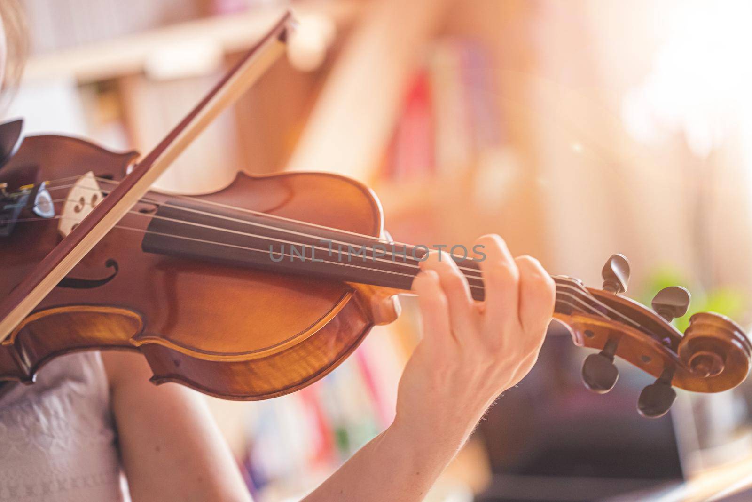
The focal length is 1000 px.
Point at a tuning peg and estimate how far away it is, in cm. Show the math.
Pixel: (601, 369)
Edge pixels: (593, 391), (611, 338)
Size in pixels = sqrt((611 - 593)^2 + (391 - 338)^2) = 56 px
Physical size: about 2.8 cm
Depth = focal length * physical size / size in pixels = 1000 * 2.8 / 56 = 50.0 cm
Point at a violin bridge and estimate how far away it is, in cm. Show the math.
Pixel: (80, 203)
Edge pixels: (61, 235), (93, 173)
Size in pixels = sqrt((93 - 61)^2 + (235 - 173)^2) = 70 px
Physical size: about 4.4 cm
Depth = focal length * physical size / size in pixels = 1000 * 4.4 / 70 = 62.9 cm
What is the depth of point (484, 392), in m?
0.51
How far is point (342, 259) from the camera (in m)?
0.52
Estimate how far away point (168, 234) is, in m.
0.58
